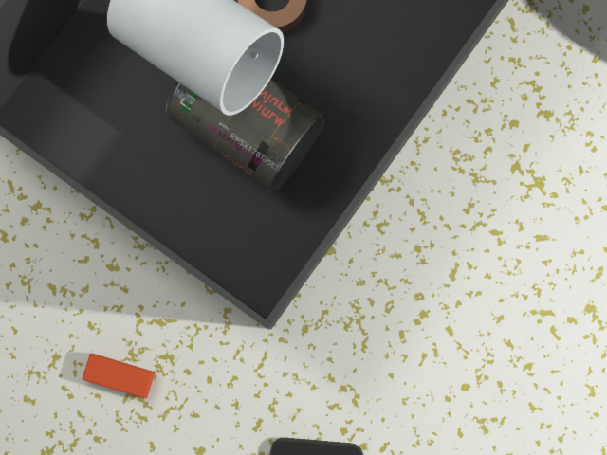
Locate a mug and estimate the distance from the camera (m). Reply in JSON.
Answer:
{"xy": [202, 45], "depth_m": 0.658}

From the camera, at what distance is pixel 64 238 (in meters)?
0.79

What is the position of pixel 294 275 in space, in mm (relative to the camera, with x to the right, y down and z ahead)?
(-8, 40, 789)

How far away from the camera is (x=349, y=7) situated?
32.02 inches

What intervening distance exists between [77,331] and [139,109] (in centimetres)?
19.3

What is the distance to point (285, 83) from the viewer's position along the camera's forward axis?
806 mm

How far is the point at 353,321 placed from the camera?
0.79 metres

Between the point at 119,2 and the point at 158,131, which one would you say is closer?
the point at 119,2

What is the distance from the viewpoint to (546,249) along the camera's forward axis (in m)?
0.80

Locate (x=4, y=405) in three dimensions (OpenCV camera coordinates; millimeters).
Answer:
(-246, 146, 778)

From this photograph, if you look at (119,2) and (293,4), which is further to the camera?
(293,4)

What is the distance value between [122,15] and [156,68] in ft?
0.41

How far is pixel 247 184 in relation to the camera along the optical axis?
2.613 feet

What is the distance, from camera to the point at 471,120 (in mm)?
807

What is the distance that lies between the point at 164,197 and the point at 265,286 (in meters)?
0.11

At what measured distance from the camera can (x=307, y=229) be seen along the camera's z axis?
31.21 inches

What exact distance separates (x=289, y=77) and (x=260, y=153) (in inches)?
4.16
